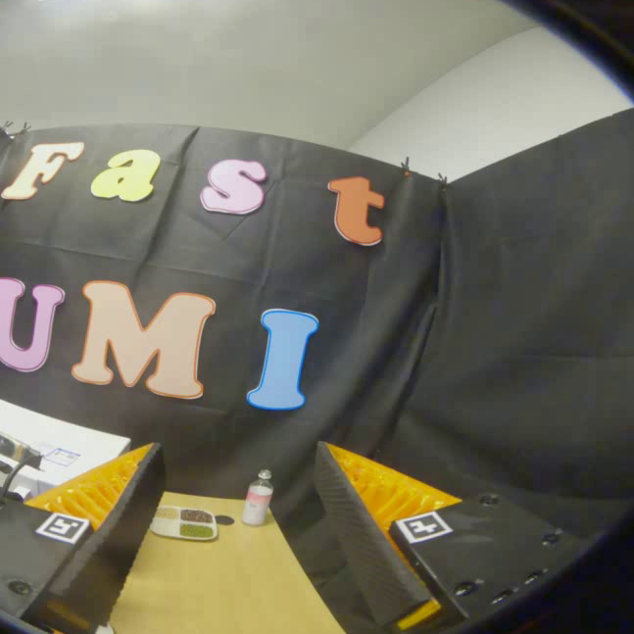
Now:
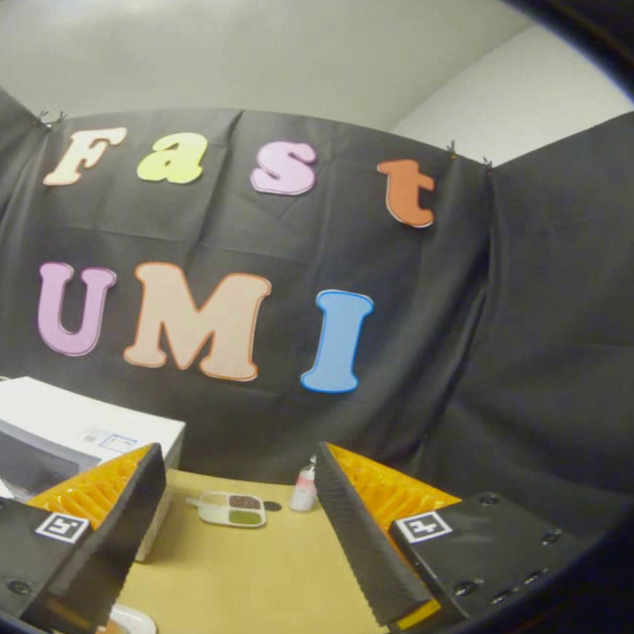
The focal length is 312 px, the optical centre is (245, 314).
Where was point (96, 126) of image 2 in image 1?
[56, 140]
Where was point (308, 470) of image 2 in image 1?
[257, 485]
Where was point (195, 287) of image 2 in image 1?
[141, 306]
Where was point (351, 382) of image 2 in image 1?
[297, 400]
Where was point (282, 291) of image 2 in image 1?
[227, 310]
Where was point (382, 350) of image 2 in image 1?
[329, 367]
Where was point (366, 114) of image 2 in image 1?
[326, 131]
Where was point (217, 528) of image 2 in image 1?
[168, 541]
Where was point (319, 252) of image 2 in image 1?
[264, 271]
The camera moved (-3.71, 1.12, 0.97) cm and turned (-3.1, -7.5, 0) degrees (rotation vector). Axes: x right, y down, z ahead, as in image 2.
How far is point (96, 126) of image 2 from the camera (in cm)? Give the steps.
Same point in image 1: (56, 140)
Lens distortion: too large to triangulate
Depth ≈ 83.8 cm
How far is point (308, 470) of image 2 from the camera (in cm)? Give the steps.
Same point in image 1: (257, 485)
Lens distortion: too large to triangulate
Depth ≈ 66.6 cm
